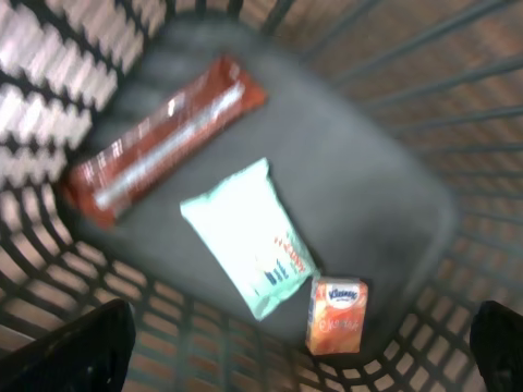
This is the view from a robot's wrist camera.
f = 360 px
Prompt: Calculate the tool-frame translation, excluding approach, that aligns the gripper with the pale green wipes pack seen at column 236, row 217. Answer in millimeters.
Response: 57 millimeters to the left, 84 millimeters down.

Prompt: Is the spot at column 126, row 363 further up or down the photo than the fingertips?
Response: Down.

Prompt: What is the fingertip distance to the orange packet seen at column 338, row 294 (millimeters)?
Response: About 264 millimeters.

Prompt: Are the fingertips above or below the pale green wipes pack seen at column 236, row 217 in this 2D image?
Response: Below.

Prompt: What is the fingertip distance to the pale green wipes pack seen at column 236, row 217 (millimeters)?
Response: About 230 millimeters.

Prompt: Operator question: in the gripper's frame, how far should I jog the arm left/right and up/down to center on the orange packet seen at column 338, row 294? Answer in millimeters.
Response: 37 millimeters to the right, 168 millimeters down.

